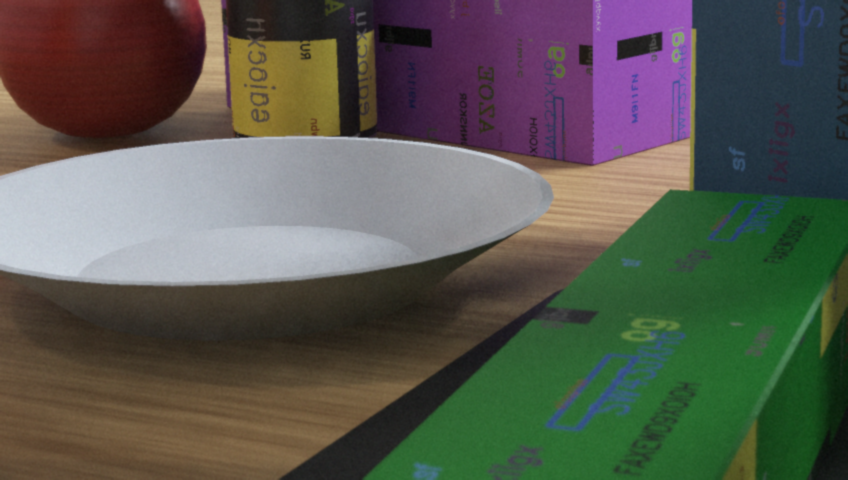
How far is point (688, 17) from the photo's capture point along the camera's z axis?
61.1 cm

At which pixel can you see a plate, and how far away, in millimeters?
(256,231), 494 millimeters

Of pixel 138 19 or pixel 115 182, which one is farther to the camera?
pixel 138 19

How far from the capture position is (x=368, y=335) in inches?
16.16

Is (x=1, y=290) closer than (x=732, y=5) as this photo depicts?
No

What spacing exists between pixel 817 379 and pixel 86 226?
0.243 m

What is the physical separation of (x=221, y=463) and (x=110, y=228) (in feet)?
0.545

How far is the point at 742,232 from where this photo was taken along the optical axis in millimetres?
351

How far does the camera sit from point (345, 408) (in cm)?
36.3

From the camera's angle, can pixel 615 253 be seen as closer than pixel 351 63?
Yes

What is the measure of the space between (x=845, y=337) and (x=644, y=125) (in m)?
0.266

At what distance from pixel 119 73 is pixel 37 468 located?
30.3 centimetres

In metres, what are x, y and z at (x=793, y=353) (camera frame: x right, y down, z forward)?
(0.061, 0.019, 0.280)

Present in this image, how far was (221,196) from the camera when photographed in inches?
20.05

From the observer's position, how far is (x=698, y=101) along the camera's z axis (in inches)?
16.37

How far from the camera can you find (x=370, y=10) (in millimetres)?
612

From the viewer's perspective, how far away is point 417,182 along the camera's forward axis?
0.499 metres

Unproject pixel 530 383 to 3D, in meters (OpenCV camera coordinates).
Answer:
(0.017, 0.022, 0.266)
